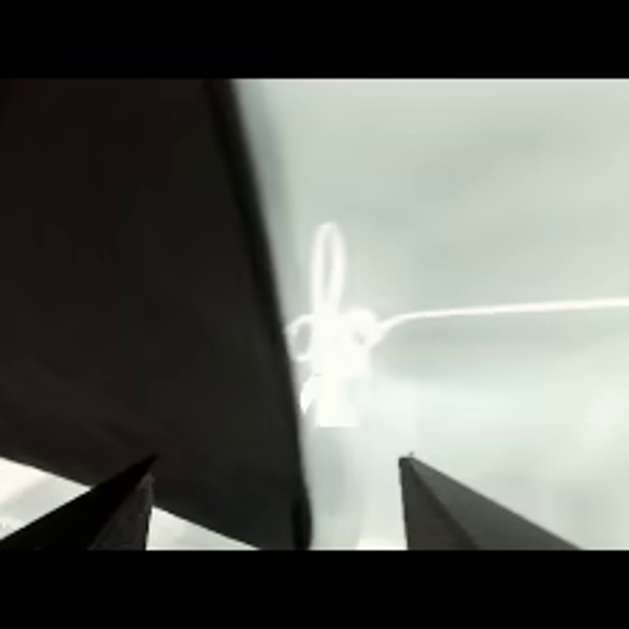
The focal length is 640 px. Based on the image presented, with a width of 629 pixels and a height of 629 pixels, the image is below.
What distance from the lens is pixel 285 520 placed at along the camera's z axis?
26.4 centimetres

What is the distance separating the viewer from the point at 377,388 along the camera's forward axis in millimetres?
202

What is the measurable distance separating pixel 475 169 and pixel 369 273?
0.042m

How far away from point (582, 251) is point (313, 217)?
0.226 ft

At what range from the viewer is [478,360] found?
0.587 feet

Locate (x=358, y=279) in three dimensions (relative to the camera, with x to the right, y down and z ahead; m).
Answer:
(0.024, -0.020, 0.183)

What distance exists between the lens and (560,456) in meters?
0.184

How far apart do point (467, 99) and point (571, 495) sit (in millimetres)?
117

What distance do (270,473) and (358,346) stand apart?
79mm

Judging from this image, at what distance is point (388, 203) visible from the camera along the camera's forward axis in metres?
0.165

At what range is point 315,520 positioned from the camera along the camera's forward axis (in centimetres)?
25.4

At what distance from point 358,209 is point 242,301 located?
0.055 meters

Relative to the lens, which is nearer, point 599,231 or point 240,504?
point 599,231

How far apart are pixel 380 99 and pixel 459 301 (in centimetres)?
5.6

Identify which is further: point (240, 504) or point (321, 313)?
point (240, 504)

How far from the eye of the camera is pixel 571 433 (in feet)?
0.584

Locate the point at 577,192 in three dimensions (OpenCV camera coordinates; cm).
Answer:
(6.7, -3.5, 14.3)

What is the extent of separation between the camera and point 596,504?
18.7 centimetres

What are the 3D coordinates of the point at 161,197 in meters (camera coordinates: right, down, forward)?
(-0.035, -0.047, 0.201)

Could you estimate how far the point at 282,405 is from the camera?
227 mm
